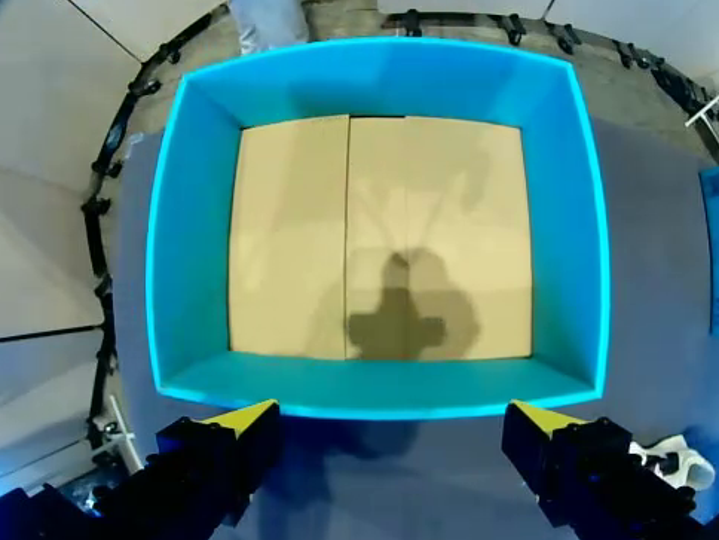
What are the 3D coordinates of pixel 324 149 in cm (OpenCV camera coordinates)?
(-4.3, -14.1, 35.0)

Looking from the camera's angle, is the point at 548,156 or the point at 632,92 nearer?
the point at 548,156

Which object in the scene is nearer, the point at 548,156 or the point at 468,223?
the point at 548,156

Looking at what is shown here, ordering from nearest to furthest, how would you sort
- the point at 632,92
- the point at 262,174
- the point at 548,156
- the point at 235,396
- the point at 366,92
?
1. the point at 235,396
2. the point at 548,156
3. the point at 366,92
4. the point at 262,174
5. the point at 632,92

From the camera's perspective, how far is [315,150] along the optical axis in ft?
1.153

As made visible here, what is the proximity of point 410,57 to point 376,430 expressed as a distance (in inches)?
15.44

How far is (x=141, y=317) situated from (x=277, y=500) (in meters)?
0.322

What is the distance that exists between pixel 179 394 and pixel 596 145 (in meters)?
0.567

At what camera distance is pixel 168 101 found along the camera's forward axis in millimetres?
1308

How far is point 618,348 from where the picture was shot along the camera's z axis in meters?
0.304

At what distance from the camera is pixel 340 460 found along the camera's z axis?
336 mm

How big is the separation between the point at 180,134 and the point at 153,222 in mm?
90

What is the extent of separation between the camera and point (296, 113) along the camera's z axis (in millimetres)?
341

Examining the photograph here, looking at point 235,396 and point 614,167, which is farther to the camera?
point 614,167

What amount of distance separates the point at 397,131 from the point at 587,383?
32.9cm

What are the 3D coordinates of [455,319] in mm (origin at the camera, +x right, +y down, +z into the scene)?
(104, 53, 330)

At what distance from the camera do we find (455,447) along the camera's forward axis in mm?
322

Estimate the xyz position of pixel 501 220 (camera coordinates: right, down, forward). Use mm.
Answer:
(160, -58, 330)

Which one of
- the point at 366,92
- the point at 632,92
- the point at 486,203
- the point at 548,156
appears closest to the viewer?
the point at 548,156

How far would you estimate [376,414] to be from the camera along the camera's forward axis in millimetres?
200

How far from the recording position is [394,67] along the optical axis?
251 mm

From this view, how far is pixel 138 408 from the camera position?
1.223 feet

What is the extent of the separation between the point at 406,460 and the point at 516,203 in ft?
1.100
